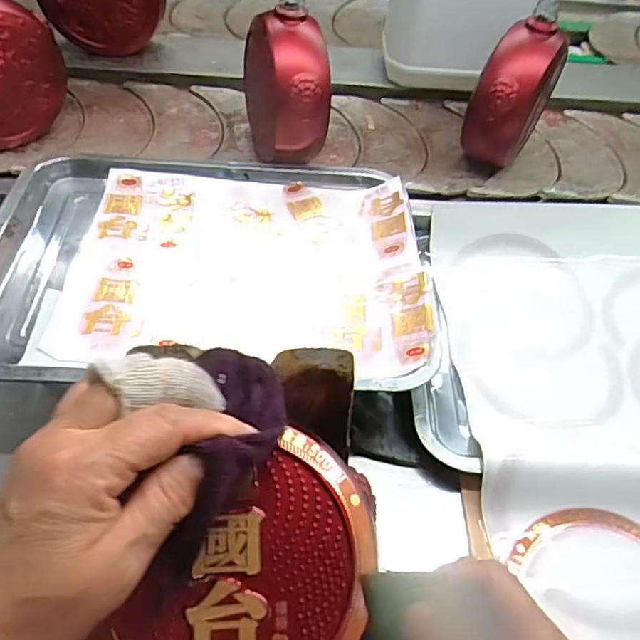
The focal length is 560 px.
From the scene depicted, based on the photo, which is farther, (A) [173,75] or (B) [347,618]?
(A) [173,75]

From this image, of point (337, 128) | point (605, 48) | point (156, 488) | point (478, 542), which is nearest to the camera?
point (156, 488)

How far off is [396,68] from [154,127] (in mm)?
296

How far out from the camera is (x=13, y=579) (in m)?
0.185

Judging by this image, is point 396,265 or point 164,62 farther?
point 164,62

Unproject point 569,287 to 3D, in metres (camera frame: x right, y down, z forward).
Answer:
(0.239, -0.031, 0.536)

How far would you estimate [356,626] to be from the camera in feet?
0.813

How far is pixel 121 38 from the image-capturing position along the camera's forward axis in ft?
2.154

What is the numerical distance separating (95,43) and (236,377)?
56.8 centimetres

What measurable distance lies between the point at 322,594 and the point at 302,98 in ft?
1.334

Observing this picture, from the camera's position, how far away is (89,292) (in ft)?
1.416

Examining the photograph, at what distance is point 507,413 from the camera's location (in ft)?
1.439

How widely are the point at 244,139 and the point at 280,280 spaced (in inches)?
9.37

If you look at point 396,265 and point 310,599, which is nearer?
point 310,599

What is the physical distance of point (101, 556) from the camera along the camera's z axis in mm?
195

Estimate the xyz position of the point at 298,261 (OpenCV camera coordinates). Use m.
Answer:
(-0.018, -0.050, 0.478)

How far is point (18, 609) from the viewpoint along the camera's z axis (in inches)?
7.17

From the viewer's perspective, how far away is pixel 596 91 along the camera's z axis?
0.761 meters

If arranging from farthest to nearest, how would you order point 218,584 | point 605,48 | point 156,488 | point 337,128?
point 605,48
point 337,128
point 218,584
point 156,488

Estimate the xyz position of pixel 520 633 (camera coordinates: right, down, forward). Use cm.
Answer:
(8.8, 13.7, 24.4)

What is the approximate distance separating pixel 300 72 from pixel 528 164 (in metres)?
0.296

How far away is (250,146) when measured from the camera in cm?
61.5

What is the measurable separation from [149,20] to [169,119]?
0.125 m
